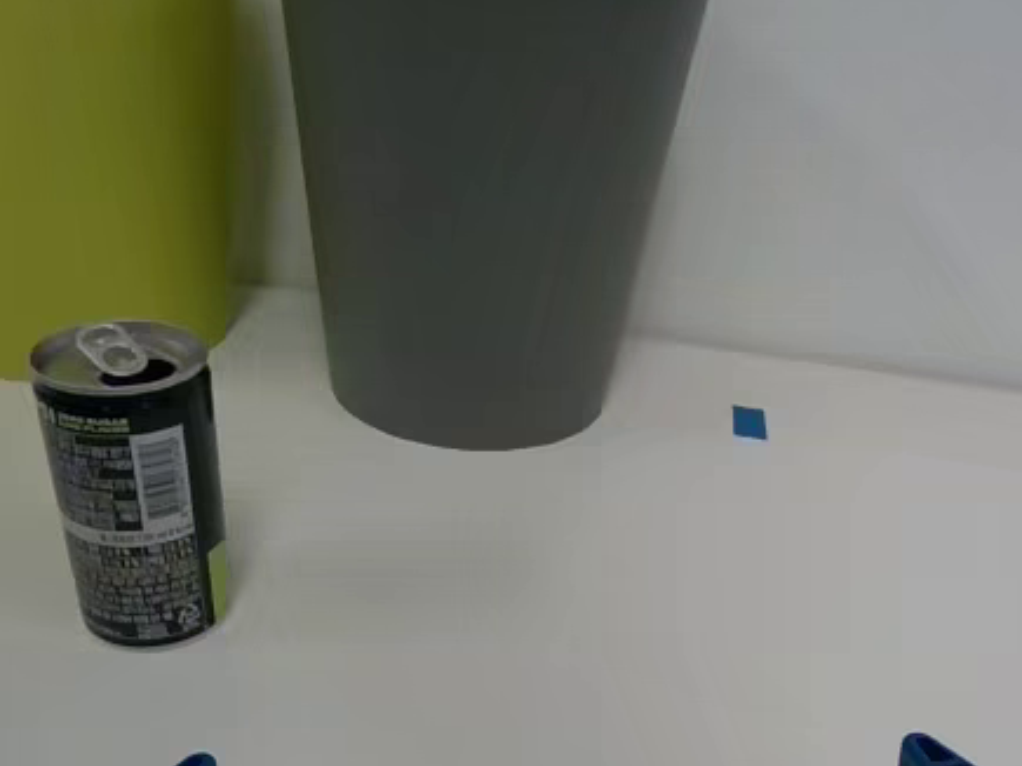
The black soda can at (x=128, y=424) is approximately five centimetres in width.
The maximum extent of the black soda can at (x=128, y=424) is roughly eleven centimetres.
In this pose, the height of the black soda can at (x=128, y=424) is ten centimetres.
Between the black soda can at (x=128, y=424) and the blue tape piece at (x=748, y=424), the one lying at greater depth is the blue tape piece.
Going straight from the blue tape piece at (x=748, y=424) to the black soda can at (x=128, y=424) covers thirty-five centimetres.
